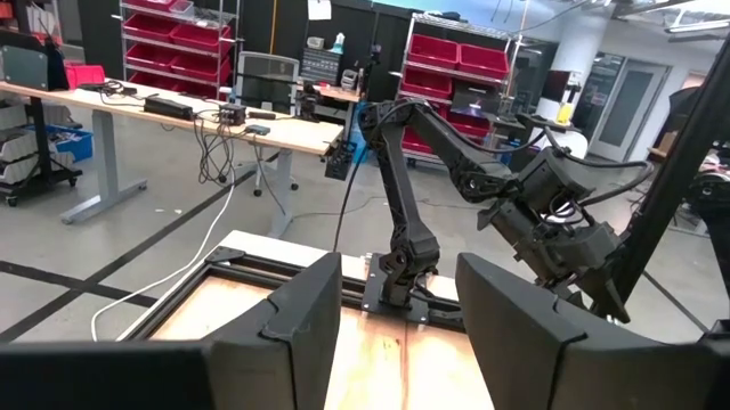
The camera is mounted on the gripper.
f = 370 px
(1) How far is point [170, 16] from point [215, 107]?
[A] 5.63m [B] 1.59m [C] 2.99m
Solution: C
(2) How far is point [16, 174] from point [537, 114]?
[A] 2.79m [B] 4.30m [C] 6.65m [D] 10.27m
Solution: B
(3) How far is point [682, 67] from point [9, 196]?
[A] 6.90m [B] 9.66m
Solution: A
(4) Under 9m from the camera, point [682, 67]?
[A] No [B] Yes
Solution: B
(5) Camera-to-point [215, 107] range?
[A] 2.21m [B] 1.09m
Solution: A
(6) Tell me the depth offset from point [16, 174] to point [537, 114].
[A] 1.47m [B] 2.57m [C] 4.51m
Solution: A
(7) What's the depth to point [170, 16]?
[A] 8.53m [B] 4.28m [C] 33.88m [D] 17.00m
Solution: B
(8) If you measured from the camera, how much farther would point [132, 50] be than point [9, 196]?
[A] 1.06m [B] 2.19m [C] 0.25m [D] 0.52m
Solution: B
